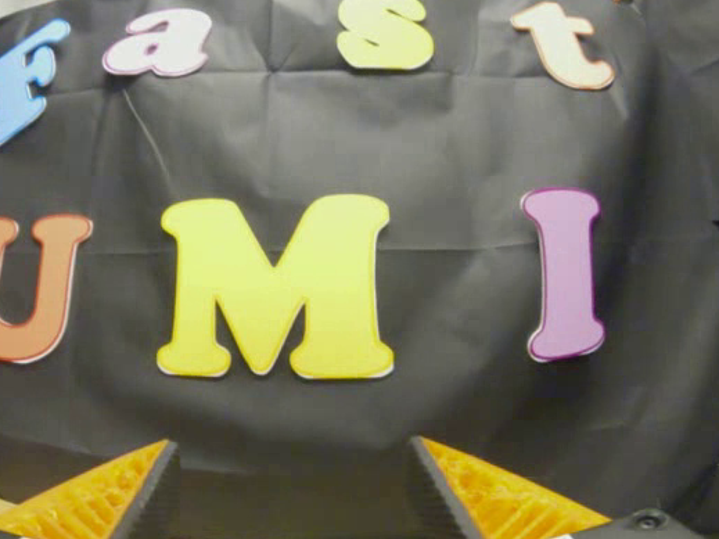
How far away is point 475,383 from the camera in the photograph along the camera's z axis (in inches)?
26.75

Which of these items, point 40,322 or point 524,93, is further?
point 524,93

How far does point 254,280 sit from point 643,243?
0.744 m

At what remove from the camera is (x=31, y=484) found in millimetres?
580

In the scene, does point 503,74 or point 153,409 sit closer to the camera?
point 153,409

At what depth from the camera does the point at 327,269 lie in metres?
0.696

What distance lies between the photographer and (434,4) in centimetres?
84.5

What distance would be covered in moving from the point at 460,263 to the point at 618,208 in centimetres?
37.1

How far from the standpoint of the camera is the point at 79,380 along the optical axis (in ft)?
2.112

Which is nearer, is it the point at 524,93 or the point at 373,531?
the point at 373,531

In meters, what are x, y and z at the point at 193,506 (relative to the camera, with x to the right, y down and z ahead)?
(-0.269, 0.469, 0.626)

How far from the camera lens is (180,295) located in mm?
676

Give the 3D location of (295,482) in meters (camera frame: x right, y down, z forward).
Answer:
(-0.092, 0.395, 0.642)

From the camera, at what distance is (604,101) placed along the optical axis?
31.90 inches

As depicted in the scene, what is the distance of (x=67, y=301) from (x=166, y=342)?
0.684 feet

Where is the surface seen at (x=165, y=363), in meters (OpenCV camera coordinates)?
(-0.309, 0.176, 0.653)

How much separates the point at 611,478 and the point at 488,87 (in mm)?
893

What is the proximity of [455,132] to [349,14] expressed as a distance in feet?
1.291

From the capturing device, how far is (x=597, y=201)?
759 mm

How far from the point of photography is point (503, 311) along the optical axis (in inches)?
27.68

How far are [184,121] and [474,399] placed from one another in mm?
743
